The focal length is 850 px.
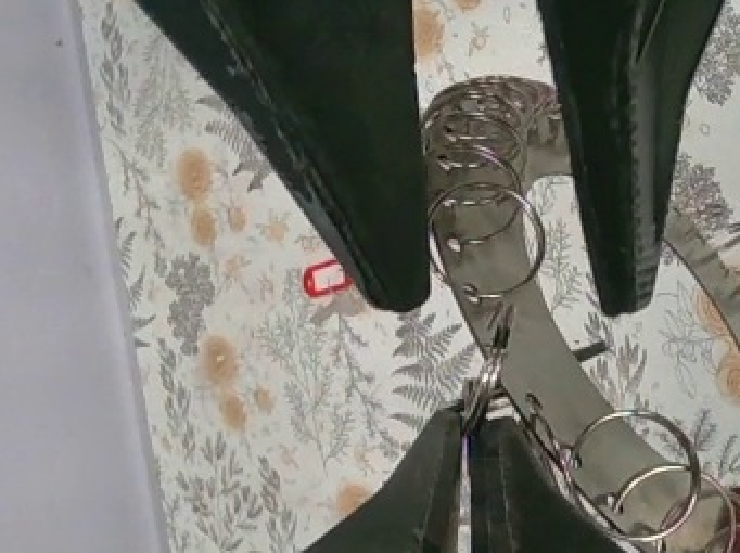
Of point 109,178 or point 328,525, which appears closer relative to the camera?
point 328,525

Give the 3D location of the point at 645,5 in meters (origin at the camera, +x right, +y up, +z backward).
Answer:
(0.027, 0.027, -0.083)

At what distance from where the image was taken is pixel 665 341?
44.7 cm

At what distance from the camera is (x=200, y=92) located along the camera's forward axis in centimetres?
67.1

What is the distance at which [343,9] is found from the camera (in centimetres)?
11.5

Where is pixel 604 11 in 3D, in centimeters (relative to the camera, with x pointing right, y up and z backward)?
(2.3, 2.6, -8.1)

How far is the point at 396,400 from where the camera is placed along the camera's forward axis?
22.65 inches

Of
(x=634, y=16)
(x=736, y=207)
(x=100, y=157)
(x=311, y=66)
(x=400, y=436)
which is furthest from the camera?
(x=100, y=157)

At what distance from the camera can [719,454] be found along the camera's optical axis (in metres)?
0.432

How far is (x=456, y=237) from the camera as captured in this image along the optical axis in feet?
0.512

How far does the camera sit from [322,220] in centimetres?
11.8

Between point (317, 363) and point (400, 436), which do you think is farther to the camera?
point (317, 363)

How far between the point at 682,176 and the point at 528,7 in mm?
134

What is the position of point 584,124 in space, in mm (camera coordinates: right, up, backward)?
(23, 16, -90)

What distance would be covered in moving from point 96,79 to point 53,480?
0.339 meters

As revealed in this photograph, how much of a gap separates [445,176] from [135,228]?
2.041 feet

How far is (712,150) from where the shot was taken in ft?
1.382

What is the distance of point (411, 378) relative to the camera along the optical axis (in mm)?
565

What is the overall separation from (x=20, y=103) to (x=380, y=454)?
1.413ft

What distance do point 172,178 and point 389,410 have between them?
10.60 inches

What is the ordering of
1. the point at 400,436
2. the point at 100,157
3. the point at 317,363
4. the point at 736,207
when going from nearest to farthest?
1. the point at 736,207
2. the point at 400,436
3. the point at 317,363
4. the point at 100,157

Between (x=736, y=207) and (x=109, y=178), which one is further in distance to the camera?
(x=109, y=178)
